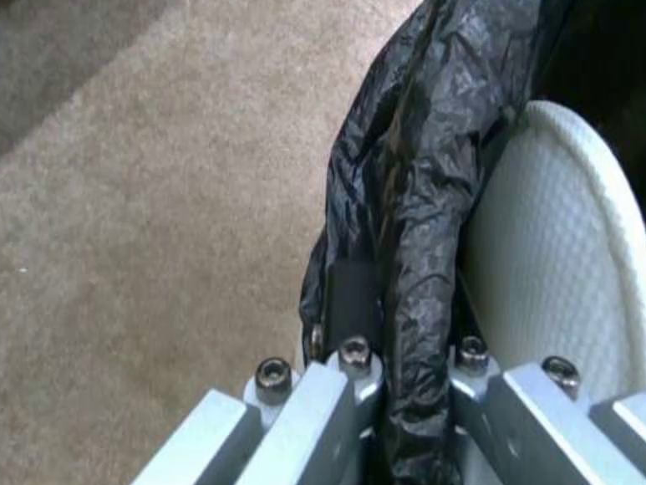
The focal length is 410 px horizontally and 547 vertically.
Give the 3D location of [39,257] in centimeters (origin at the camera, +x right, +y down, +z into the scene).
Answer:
(-26.6, 1.1, 40.0)

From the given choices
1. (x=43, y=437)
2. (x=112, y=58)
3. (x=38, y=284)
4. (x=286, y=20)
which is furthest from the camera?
(x=286, y=20)

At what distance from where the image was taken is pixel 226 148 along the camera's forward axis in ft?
1.585

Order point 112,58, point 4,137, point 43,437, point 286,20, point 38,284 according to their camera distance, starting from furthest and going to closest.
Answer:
point 286,20
point 112,58
point 4,137
point 38,284
point 43,437

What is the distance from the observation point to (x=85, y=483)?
34.0cm

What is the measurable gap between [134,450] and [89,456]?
0.035m

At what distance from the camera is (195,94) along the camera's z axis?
50.2 centimetres

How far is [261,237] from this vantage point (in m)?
0.450

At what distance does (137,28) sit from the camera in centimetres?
52.2

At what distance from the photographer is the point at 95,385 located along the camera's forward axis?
1.208 feet

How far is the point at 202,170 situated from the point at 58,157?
0.467 ft

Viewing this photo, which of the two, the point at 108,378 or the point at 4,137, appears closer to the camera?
the point at 108,378

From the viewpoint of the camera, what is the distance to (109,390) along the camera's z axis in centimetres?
36.8

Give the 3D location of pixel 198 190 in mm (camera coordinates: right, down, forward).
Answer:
(-135, -43, 456)

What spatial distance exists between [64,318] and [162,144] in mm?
168

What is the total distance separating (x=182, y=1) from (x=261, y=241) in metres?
0.286

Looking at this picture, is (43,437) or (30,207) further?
(30,207)

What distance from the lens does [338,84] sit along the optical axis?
1.827ft

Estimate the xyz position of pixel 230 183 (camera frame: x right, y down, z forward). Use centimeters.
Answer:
(-10.3, -4.9, 46.7)

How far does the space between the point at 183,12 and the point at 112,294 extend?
30.2 cm

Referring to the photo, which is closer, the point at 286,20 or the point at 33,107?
the point at 33,107

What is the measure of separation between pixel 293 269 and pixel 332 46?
273 millimetres

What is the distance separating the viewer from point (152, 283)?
410mm
